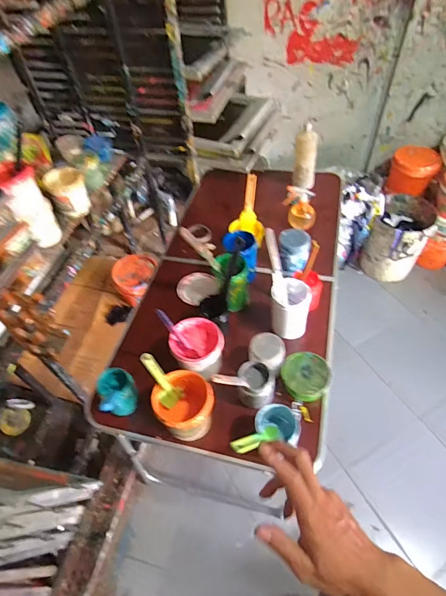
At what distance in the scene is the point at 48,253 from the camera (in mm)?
1171

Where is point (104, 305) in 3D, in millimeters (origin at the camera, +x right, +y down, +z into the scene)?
(-606, 37, 1829)

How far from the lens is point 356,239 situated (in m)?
1.865

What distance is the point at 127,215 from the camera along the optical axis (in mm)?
2067

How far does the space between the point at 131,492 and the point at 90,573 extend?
0.860 ft

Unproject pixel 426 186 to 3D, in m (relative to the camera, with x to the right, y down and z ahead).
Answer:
(1.045, -0.571, 1.830)

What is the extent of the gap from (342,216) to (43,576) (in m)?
1.907

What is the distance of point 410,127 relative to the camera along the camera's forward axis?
1.860m

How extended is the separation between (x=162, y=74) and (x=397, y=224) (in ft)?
4.277

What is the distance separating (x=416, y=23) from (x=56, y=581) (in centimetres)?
253.6

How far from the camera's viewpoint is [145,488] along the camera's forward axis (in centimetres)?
137.5

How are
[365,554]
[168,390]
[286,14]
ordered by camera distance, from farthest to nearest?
[286,14] → [168,390] → [365,554]

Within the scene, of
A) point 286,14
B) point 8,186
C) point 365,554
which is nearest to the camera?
point 365,554

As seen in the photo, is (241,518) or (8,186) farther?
(241,518)

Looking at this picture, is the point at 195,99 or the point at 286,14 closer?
the point at 195,99

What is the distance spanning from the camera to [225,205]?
1.437 metres

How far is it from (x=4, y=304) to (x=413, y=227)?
1.831 meters

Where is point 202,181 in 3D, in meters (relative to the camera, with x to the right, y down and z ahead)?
(-0.088, -0.496, 1.527)

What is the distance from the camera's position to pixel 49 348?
3.141 ft

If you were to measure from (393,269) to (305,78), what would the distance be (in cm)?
110.8

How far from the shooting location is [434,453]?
155.5cm

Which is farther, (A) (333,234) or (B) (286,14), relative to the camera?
(B) (286,14)

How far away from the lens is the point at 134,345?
108.6cm
